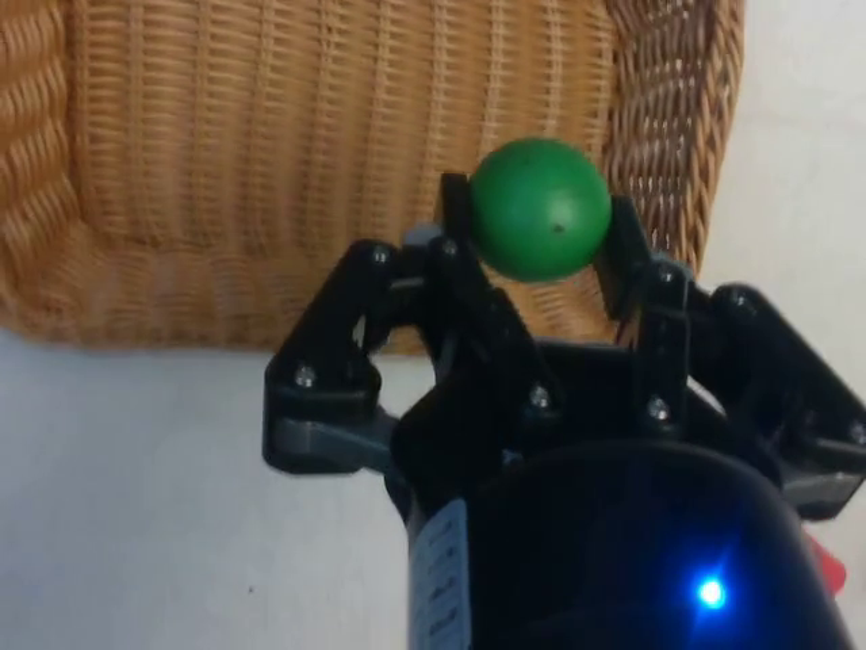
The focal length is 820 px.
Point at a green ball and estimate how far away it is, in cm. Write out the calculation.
Location: (539, 195)
Edges: (541, 140), (541, 280)
Apparent size = 280 - 140 = 140 px
True size ≈ 3.6 cm
Distance = focal length × true size / apparent size = 820 × 3.6 / 140 = 21.1 cm
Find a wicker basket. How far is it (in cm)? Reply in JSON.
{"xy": [199, 149], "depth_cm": 36.1}
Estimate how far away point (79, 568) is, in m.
0.422
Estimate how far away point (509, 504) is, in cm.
11.9
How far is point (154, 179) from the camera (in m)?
0.360
